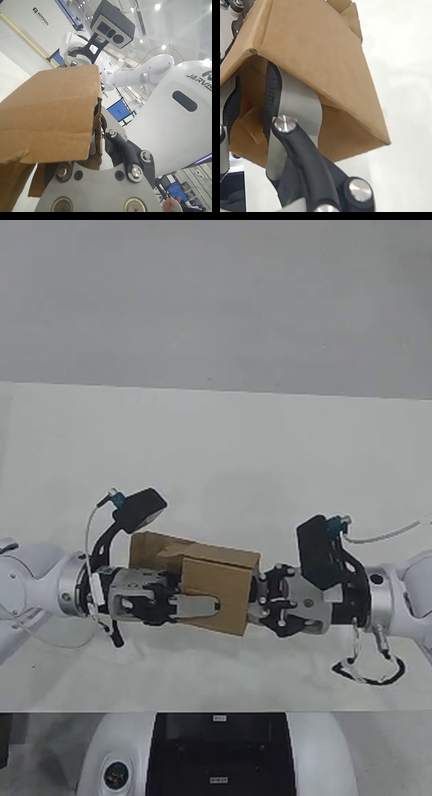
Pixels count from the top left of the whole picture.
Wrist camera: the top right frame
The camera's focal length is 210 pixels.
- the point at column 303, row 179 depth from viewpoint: 3 in
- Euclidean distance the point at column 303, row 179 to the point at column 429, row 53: 15 in
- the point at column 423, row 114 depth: 14 in
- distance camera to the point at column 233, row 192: 27 in
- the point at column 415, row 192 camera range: 13 in
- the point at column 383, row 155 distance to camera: 14 in
